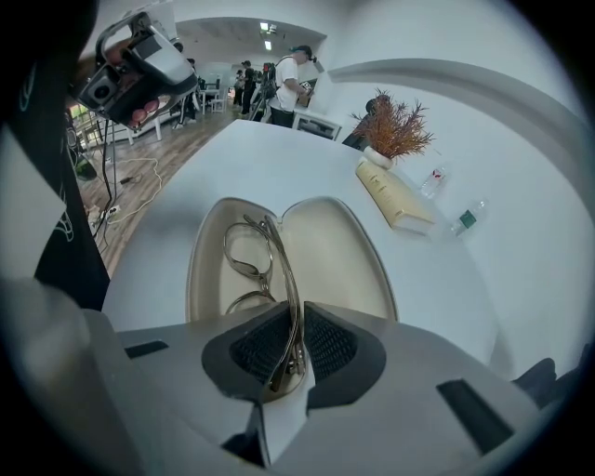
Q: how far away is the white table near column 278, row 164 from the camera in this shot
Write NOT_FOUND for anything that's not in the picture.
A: Roughly 28.7 cm.
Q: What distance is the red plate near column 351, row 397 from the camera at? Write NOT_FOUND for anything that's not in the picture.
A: NOT_FOUND
